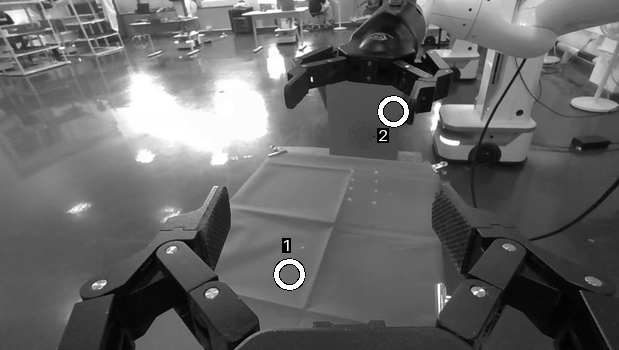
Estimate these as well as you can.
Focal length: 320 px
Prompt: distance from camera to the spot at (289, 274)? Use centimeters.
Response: 69.3 cm.

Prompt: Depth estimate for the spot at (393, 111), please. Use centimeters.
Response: 170.5 cm.

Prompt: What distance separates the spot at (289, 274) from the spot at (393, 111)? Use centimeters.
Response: 126.2 cm.

